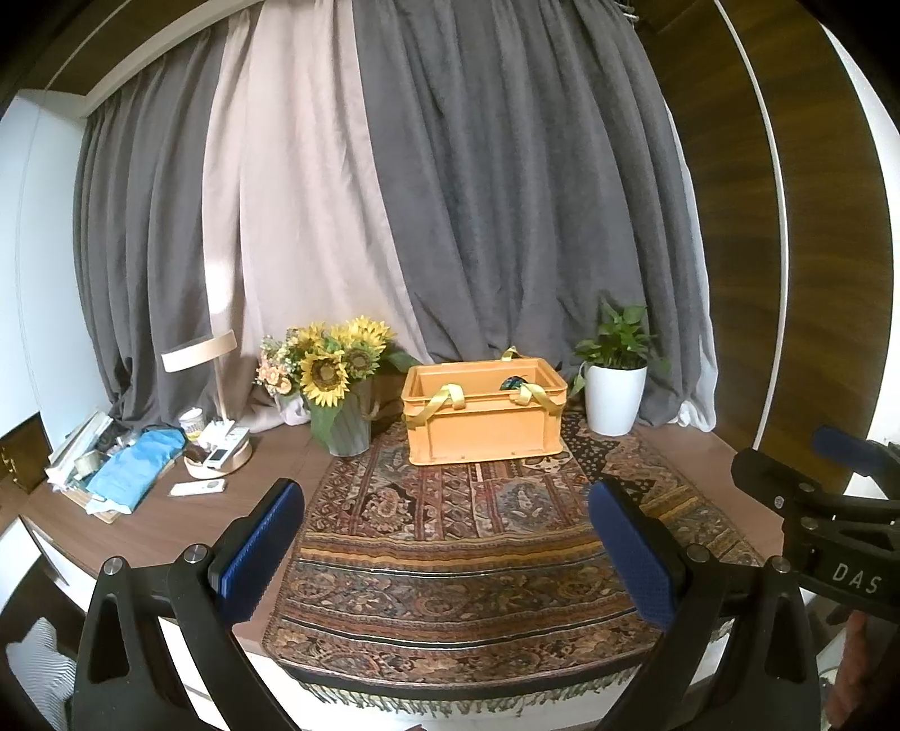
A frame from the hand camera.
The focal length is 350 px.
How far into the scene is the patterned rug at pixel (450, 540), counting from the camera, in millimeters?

Looks like 448 mm.

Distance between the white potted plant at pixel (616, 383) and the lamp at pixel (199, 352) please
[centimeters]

About 80.9 cm, straight-line.

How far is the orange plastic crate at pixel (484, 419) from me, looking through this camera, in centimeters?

Somewhere near 60.4 cm.

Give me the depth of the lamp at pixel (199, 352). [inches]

Looks like 21.4 in.

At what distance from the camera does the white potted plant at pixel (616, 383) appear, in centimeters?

61.6 cm.

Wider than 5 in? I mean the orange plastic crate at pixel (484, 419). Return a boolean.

True

